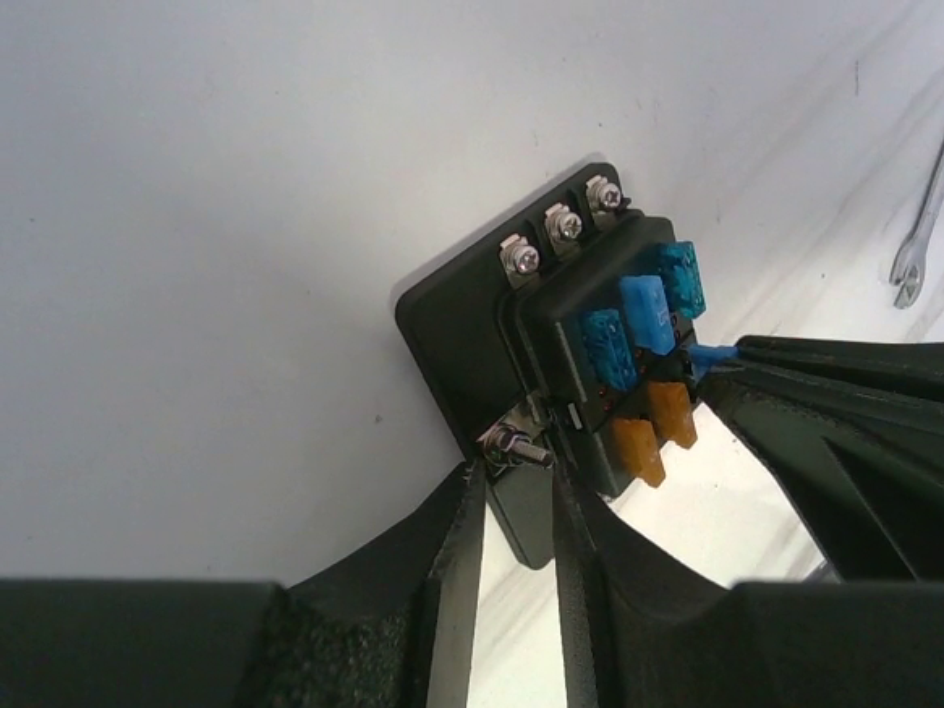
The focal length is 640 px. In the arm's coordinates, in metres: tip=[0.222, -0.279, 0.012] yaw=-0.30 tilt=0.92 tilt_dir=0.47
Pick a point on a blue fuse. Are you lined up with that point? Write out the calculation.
Blue fuse: at (645, 307)
Where the gripper would land, going straight down: (493, 467)
Gap right in the picture: about 0.022 m
Gap up in the picture: about 0.038 m
Picture right, in the arm's axes = (cos(yaw), sin(yaw)) = (cos(-0.30), sin(-0.30)) = (0.955, -0.296)
Picture up, in the arm's axes = (-sin(yaw), cos(yaw)) = (0.296, 0.955)
Move = gap right * picture right + gap up * picture up = 0.022 * (0.955, -0.296) + 0.038 * (0.296, 0.955) = (0.032, 0.030) m
New position = tip + move = (0.222, -0.279) + (0.032, 0.030) = (0.254, -0.249) m
Length of the move = sqrt(0.032^2 + 0.030^2) = 0.044 m
Lined up (within 0.02 m)? 0.044 >= 0.02, so no
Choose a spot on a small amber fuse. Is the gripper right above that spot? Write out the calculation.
Small amber fuse: at (635, 433)
Where the gripper would land, going straight down: (493, 467)
Gap right in the picture: about 0.020 m
Gap up in the picture: about 0.009 m
Picture right, in the arm's axes = (cos(yaw), sin(yaw)) = (cos(-0.30), sin(-0.30)) = (0.955, -0.296)
Picture up, in the arm's axes = (-sin(yaw), cos(yaw)) = (0.296, 0.955)
Move = gap right * picture right + gap up * picture up = 0.020 * (0.955, -0.296) + 0.009 * (0.296, 0.955) = (0.022, 0.003) m
New position = tip + move = (0.222, -0.279) + (0.022, 0.003) = (0.244, -0.276) m
Length of the move = sqrt(0.022^2 + 0.003^2) = 0.022 m
Lined up (within 0.02 m)? 0.022 >= 0.02, so no
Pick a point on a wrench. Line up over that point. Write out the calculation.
Wrench: at (909, 268)
Where the gripper would land, going straight down: (493, 467)
Gap right in the picture: about 0.280 m
Gap up in the picture: about 0.028 m
Picture right, in the arm's axes = (cos(yaw), sin(yaw)) = (cos(-0.30), sin(-0.30)) = (0.955, -0.296)
Picture up, in the arm's axes = (-sin(yaw), cos(yaw)) = (0.296, 0.955)
Move = gap right * picture right + gap up * picture up = 0.280 * (0.955, -0.296) + 0.028 * (0.296, 0.955) = (0.276, -0.056) m
New position = tip + move = (0.222, -0.279) + (0.276, -0.056) = (0.498, -0.335) m
Length of the move = sqrt(0.276^2 + (-0.056)^2) = 0.282 m
Lined up already (within 0.02 m)? 0.282 >= 0.02, so no
